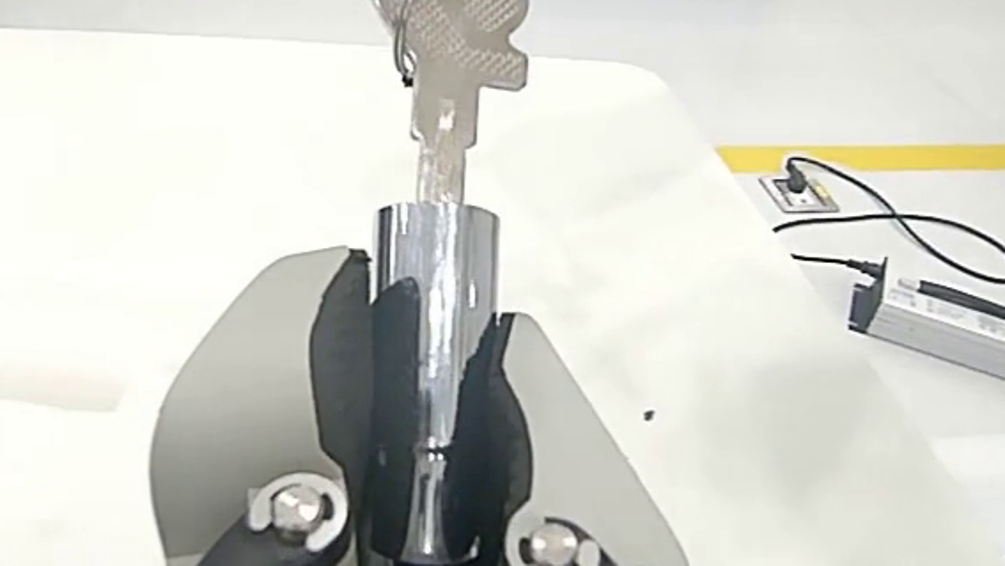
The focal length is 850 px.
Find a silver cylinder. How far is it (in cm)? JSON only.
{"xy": [435, 249], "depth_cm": 11.6}
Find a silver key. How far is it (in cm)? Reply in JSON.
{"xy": [451, 7], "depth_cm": 13.1}
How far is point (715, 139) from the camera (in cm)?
182.2
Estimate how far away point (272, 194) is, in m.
0.459
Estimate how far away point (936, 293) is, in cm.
133.1
